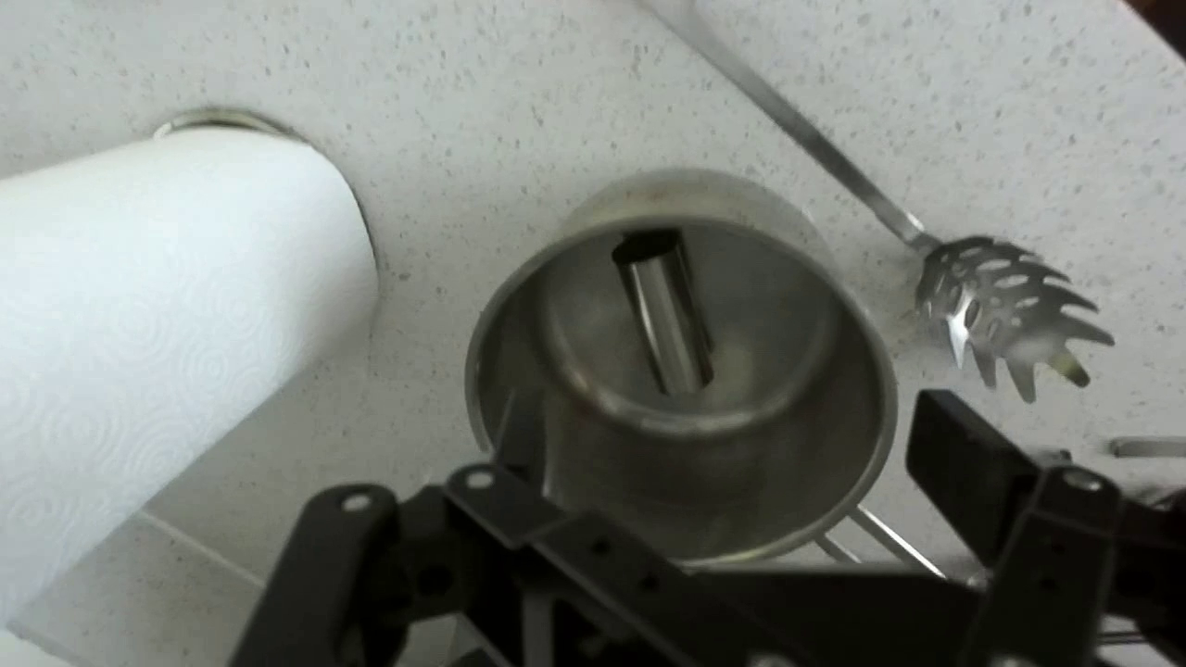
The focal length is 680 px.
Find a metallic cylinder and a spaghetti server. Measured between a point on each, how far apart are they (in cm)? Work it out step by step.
Metallic cylinder: pixel (666, 320), depth ≈ 33.4 cm
Spaghetti server: pixel (1000, 305), depth ≈ 31.5 cm
Gap in the image plane ≈ 15.3 cm
Depth gap = 33.4 - 31.5 = 1.9 cm
Total distance = √(gap in the image plane² + depth gap²) = √(15.3² + 1.9²) = 15.4 cm
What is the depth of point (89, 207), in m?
0.24
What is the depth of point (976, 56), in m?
0.29
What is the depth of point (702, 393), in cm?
37.8
